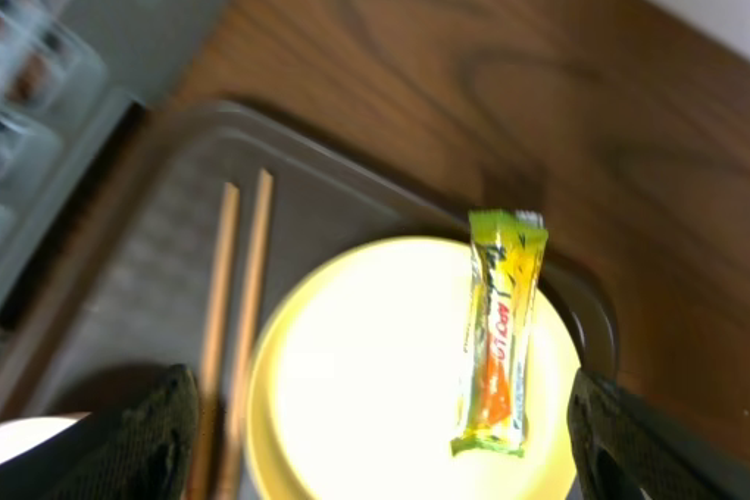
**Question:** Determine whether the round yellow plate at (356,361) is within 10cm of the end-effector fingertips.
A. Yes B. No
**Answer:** B

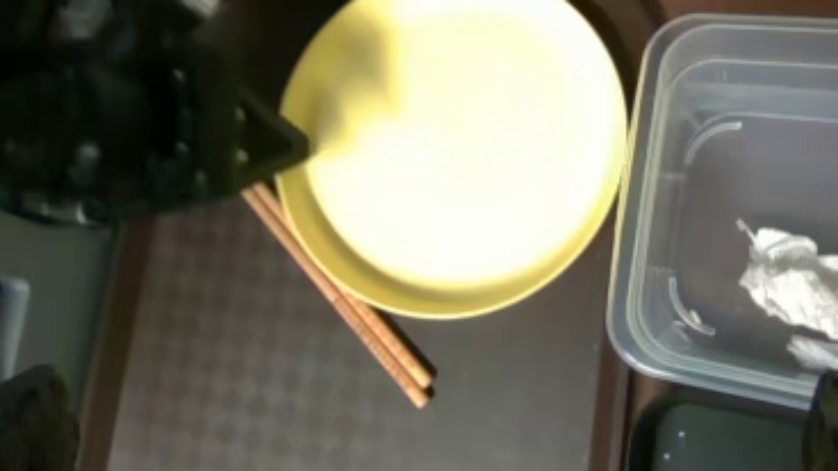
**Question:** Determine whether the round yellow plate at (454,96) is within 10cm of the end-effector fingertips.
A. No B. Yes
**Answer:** A

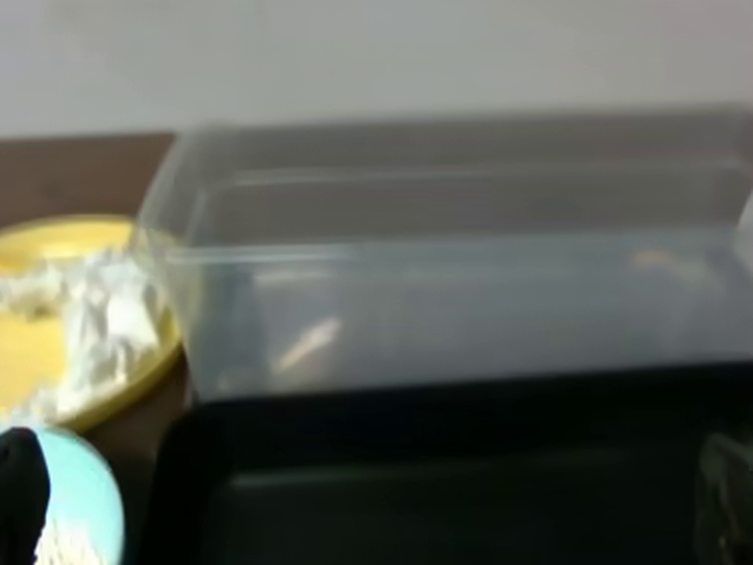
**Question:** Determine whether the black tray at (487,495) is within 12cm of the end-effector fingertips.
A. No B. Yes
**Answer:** A

